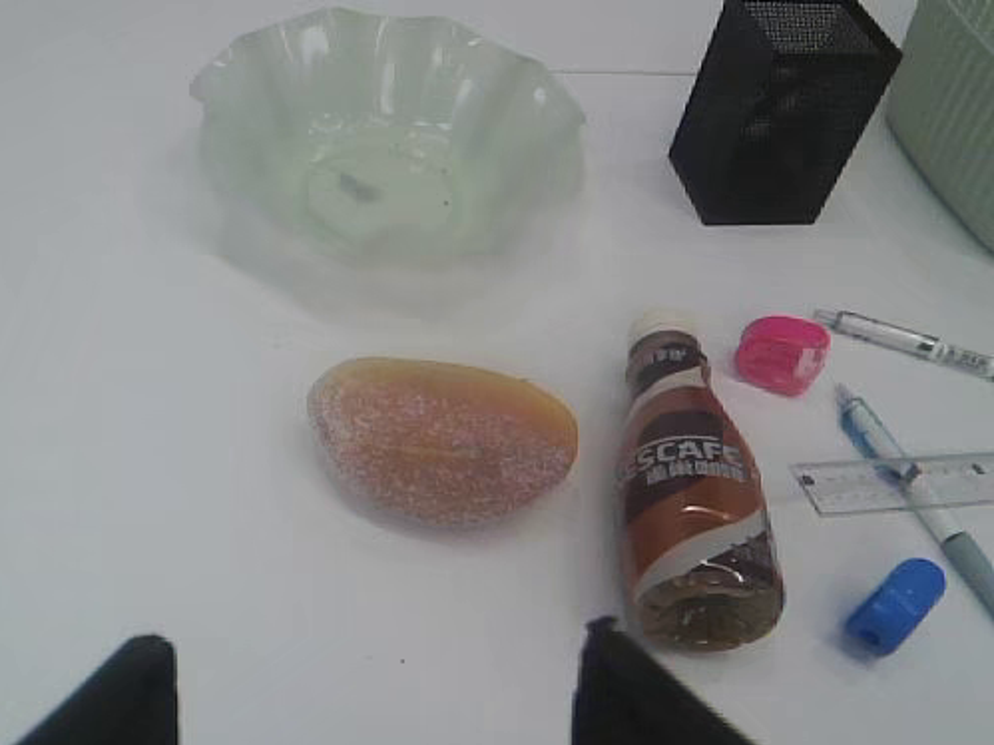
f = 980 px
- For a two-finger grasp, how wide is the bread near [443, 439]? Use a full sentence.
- To fit around the bread near [443, 439], the fingers should spread 69 mm.
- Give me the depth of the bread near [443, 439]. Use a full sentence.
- The bread near [443, 439] sits 389 mm from the camera.
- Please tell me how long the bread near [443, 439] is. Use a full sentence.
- Lengthwise, the bread near [443, 439] comes in at around 113 mm.
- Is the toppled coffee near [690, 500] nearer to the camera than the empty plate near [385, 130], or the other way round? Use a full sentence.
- Comparing the empty plate near [385, 130] and the toppled coffee near [690, 500], the smaller distance from the camera belongs to the toppled coffee.
